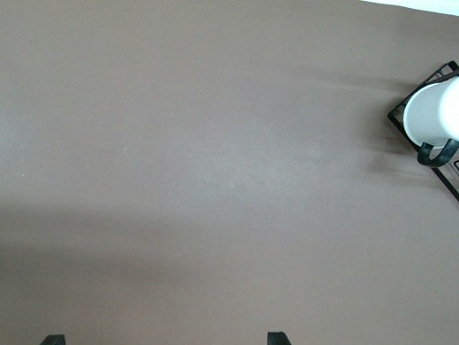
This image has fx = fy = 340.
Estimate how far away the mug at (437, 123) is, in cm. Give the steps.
Actual span ≈ 11.4 cm
Edge pixels: (437, 83), (437, 166)
Span in the image = 166 - 83 = 83 px
Distance = focal length · actual span / span in the image = 340 · 11.4 / 83 = 46.7 cm
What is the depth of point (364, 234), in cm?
58.7
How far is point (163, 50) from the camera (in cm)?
57.4
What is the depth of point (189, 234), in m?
0.594
